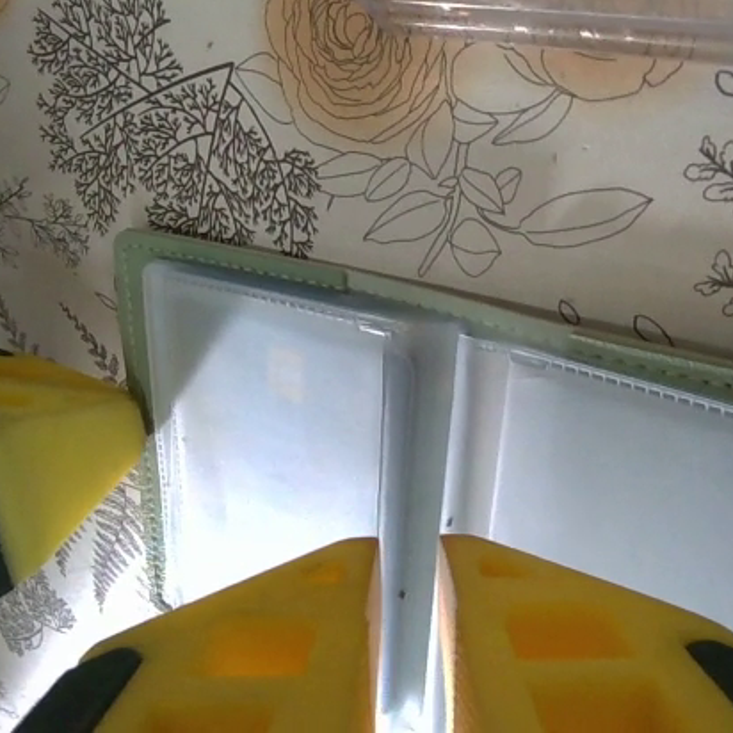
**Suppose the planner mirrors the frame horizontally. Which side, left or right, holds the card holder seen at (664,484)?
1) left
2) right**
1)

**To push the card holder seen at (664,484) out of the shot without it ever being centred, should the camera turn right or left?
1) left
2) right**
1)

